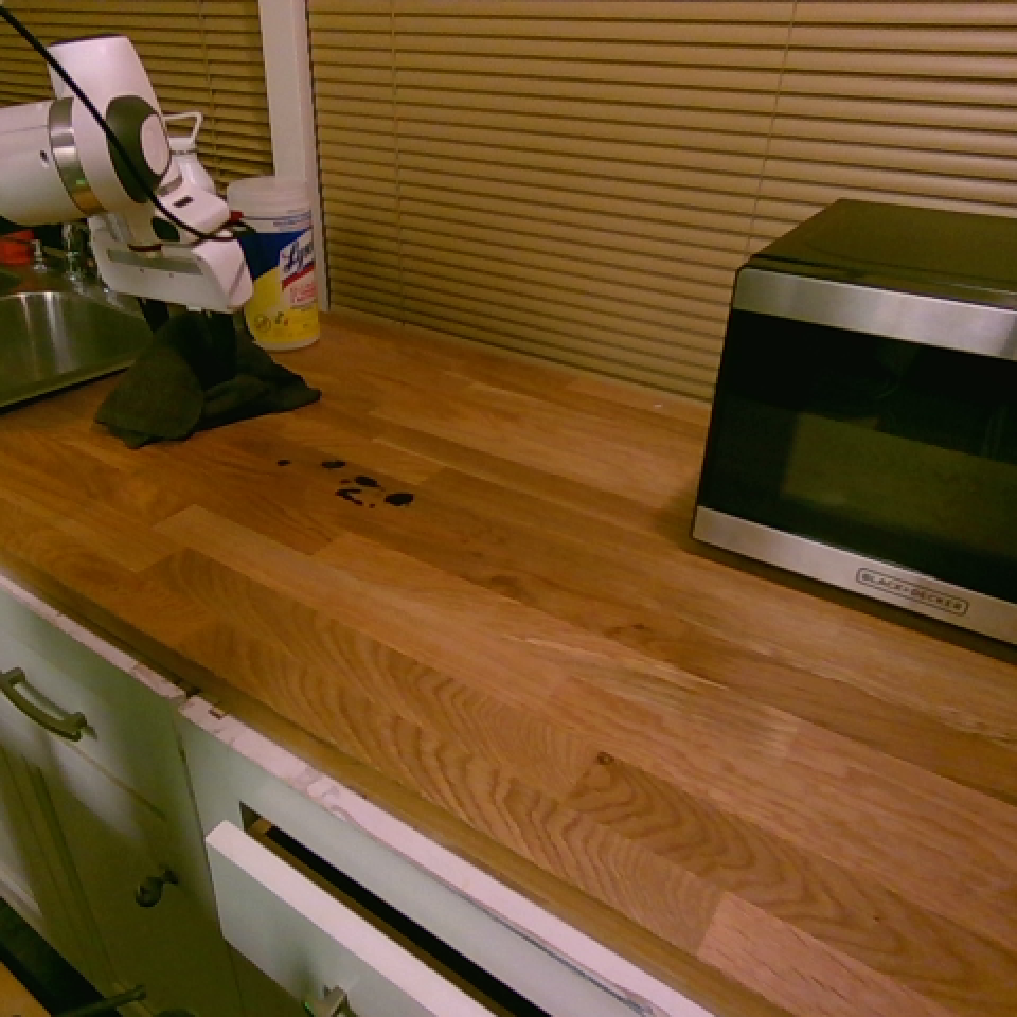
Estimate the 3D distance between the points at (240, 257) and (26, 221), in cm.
19.4
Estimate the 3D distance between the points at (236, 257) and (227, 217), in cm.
3.8
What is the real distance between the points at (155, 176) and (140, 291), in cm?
20.8
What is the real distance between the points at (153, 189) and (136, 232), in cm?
9.4
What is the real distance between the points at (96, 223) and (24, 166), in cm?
21.7
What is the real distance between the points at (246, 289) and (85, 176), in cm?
19.2
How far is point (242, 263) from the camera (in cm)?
83.7
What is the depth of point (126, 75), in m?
0.732
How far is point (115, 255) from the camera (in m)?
0.894
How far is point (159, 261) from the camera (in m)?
0.859
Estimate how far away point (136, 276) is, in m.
0.892
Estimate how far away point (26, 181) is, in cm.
68.8
